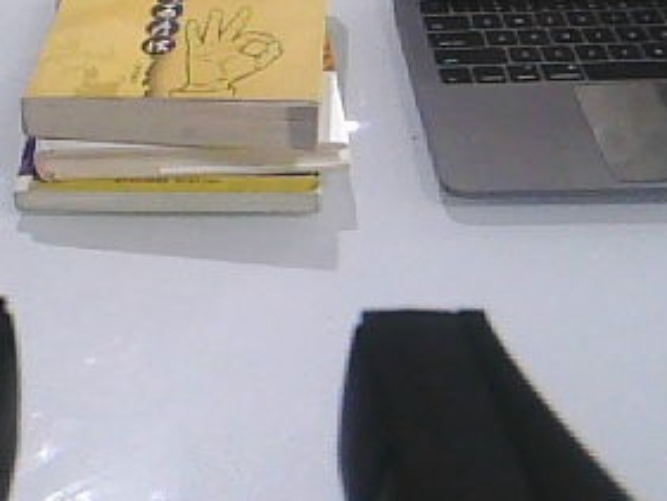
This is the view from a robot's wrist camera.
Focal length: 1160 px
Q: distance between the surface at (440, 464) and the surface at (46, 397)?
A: Approx. 42.2 cm.
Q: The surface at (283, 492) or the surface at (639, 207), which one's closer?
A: The surface at (283, 492).
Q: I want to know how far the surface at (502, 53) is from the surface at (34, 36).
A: Approx. 28.1 cm.
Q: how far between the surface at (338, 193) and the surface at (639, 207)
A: Approx. 14.7 cm.
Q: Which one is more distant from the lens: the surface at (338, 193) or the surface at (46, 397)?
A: The surface at (338, 193).
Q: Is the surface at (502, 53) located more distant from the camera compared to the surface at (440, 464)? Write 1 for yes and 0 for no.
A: 1
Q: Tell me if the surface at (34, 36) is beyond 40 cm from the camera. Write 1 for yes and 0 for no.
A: 1
